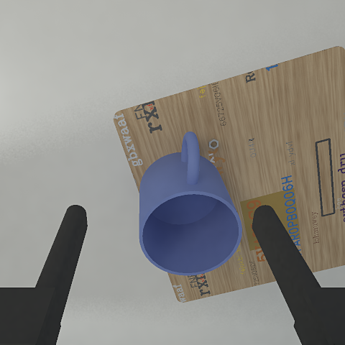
the nut at pixel (214, 146) depth (from camera) (cm): 36
depth to the mug at pixel (187, 219) (cm): 39
proximity winner pixel (76, 148) vs pixel (32, 279): pixel (76, 148)
pixel (264, 162) z-depth (cm): 37
lens-to-pixel (251, 96) distance (cm): 34
pixel (325, 147) depth value (cm): 37
the nut at pixel (214, 146) distance from pixel (81, 189) (cm): 15
